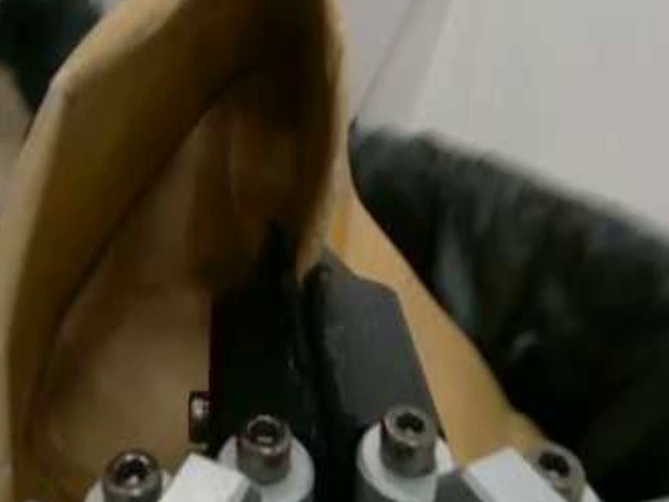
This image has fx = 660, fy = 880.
### Where along the depth axis is the point at (623, 127), counting from the camera, in m? Roughly is fine.
0.72

### in the picture how much farther away the point at (514, 39) is than the point at (250, 177)
[m] Roughly is fine.
0.67

### What distance is the point at (662, 209) from the camera at, in m? Roughly is fine.
0.68

### Tell me how far into the scene the point at (199, 206) sits, measured from the camera. [m] Roughly is fine.
0.16

### The point at (362, 66) closer than the point at (652, 96)? Return a boolean.
False

### How far off is the point at (250, 177) from the point at (362, 66), in m? Roughly is fine.
0.89

### Taking depth into account, what's the distance between the point at (623, 127) and the point at (662, 209), in m? Roughly is fine.
0.08

### Estimate the true distance between the point at (652, 96) and the point at (199, 206). [m] Roughly is fine.
0.64

